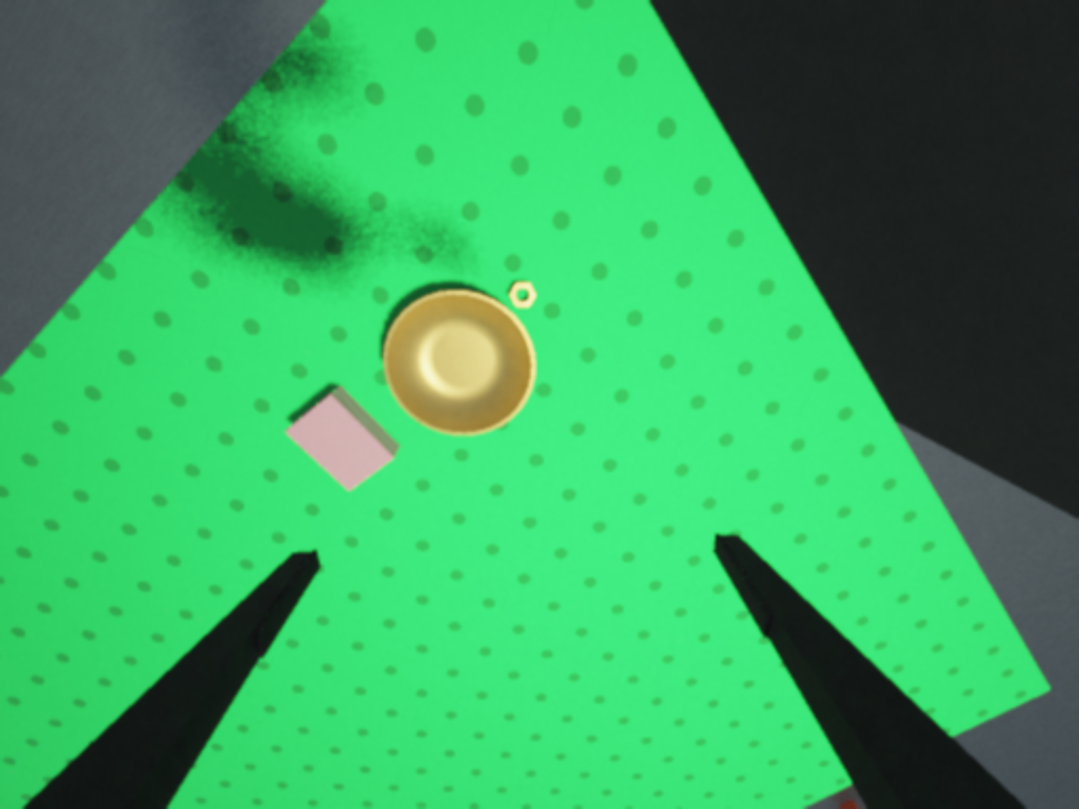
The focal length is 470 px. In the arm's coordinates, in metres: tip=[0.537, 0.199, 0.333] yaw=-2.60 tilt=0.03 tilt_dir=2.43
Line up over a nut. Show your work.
Nut: pixel (525, 302)
Spot straight below the gripper: (521, 331)
Gap right in the picture ≈ 0.004 m
Gap up in the picture ≈ 0.021 m
Picture right, in the arm's axes = (cos(yaw), sin(yaw)) = (cos(-2.60), sin(-2.60)) = (-0.857, -0.516)
Picture up, in the arm's axes = (-sin(yaw), cos(yaw)) = (0.516, -0.857)
Move = gap right × picture right + gap up × picture up = 0.004 × (-0.857, -0.516) + 0.021 × (0.516, -0.857) = (0.007, -0.020) m
Goal = tip + move = (0.537, 0.199) + (0.007, -0.020) = (0.544, 0.179) m
Distance to move = √(0.007² + (-0.020)²) = 0.021 m
Lined up before the move (within 0.02 m)? 0.021 ≥ 0.02, so no
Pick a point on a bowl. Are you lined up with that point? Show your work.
Bowl: pixel (460, 363)
Spot straight below the gripper: (521, 331)
Gap right in the picture ≈ -0.057 m
Gap up in the picture ≈ -0.033 m
Picture right, in the arm's axes = (cos(yaw), sin(yaw)) = (cos(-2.60), sin(-2.60)) = (-0.857, -0.516)
Picture up, in the arm's axes = (-sin(yaw), cos(yaw)) = (0.516, -0.857)
Move = gap right × picture right + gap up × picture up = -0.057 × (-0.857, -0.516) + (-0.033) × (0.516, -0.857) = (0.032, 0.058) m
Goal = tip + move = (0.537, 0.199) + (0.032, 0.058) = (0.569, 0.257) m
Distance to move = √(0.032² + 0.058²) = 0.066 m
Lined up (within 0.02 m)? 0.066 ≥ 0.02, so no
